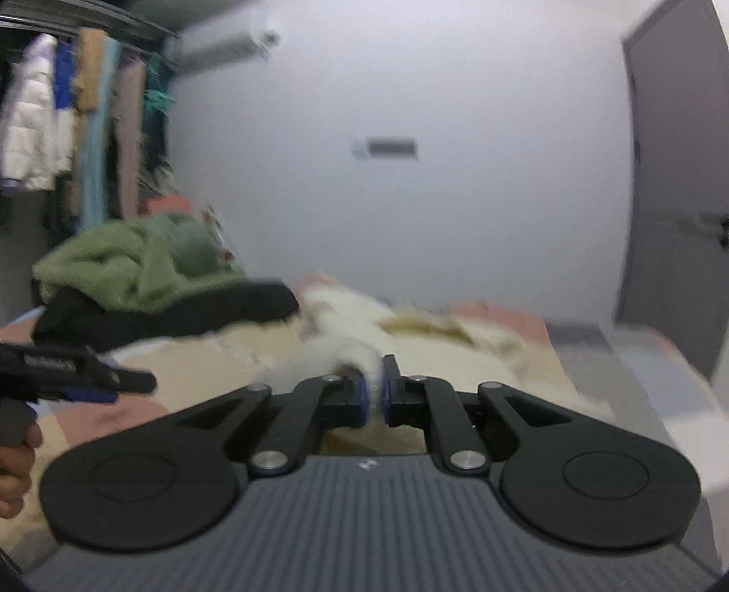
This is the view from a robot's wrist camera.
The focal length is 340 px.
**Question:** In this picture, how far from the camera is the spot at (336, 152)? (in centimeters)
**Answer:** 178

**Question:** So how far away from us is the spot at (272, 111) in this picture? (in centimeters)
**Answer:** 182

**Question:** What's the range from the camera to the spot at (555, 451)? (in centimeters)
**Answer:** 5

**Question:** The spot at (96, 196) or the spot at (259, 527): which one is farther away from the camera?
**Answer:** spot at (96, 196)

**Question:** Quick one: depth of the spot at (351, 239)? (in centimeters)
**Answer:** 185

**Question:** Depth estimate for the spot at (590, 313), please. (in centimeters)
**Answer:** 156

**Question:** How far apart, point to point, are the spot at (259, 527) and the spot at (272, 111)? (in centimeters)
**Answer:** 215

